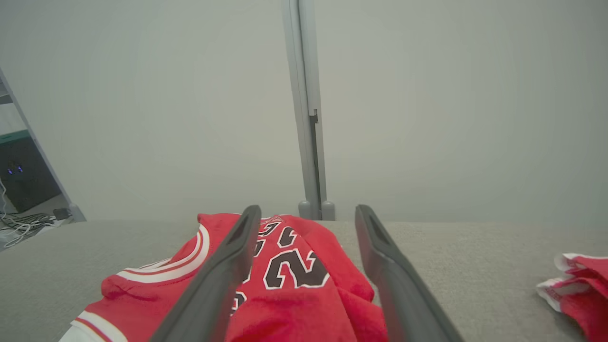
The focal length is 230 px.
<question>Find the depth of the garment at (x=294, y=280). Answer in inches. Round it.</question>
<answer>About 8in</answer>
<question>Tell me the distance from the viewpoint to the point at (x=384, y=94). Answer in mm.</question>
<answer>About 547mm</answer>
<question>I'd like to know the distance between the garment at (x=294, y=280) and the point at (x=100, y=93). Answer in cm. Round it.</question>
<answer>About 85cm</answer>
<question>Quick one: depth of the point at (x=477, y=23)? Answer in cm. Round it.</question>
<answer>About 46cm</answer>
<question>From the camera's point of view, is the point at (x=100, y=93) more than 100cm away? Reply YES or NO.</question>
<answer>NO</answer>
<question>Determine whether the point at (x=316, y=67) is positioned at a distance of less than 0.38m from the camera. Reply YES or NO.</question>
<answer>NO</answer>
